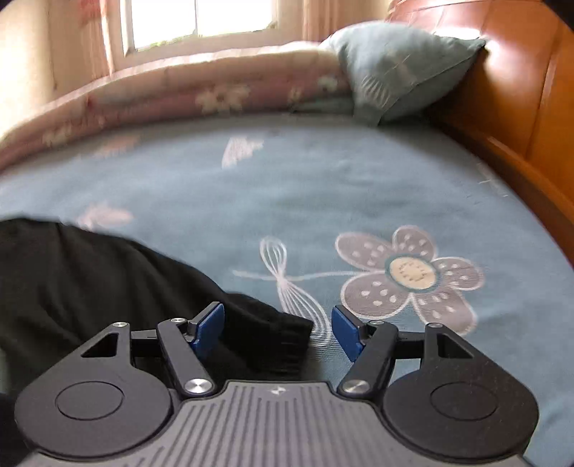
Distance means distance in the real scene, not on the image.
dist point (248, 262) to point (143, 43): 267.2cm
distance point (406, 85) to point (91, 59): 260.9cm
point (469, 68)–point (308, 356) distance: 71.7cm
viewer distance to point (91, 59): 150.3cm
lens-to-point (406, 85) distance: 49.3cm
depth at point (469, 68): 41.5cm
point (308, 356) z distance from camera: 17.2cm
